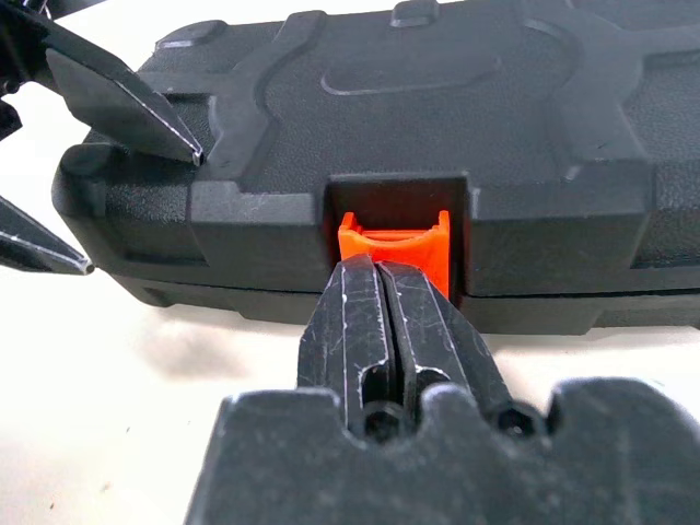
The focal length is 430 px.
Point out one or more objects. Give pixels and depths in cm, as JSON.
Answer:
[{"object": "small orange-red latch", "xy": [391, 241], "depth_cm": 10.9}]

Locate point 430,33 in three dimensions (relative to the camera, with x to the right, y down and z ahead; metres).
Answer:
(0.031, -0.084, 0.158)

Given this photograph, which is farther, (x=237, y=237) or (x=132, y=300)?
(x=132, y=300)

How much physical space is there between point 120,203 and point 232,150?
0.118 ft

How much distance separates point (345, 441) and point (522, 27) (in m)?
0.154

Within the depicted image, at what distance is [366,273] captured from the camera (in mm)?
90

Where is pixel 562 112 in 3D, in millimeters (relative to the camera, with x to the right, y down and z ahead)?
(57, -39, 113)

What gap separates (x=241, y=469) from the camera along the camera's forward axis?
43 millimetres

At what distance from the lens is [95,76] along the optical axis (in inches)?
4.66

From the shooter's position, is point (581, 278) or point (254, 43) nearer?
point (581, 278)

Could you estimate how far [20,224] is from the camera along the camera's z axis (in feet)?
0.334

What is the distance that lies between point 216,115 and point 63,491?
12.4 cm

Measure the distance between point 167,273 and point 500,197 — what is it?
10.1 cm

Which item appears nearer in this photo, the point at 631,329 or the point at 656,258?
the point at 656,258

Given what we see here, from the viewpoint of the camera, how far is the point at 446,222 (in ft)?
0.348

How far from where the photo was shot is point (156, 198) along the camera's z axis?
123mm

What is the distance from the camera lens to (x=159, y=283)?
14.6 centimetres

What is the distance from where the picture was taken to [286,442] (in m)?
0.046
